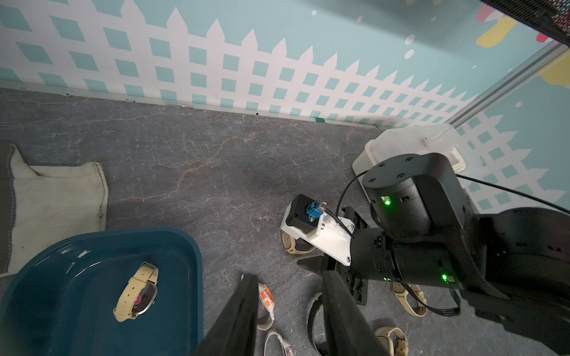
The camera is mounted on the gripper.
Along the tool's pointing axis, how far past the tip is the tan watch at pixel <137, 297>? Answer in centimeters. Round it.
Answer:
It's 8 centimeters.
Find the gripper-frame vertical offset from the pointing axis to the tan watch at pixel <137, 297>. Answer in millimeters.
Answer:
The gripper should go 129 millimeters down.
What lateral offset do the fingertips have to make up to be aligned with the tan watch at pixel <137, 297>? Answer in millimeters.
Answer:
That's 168 millimeters to the left.
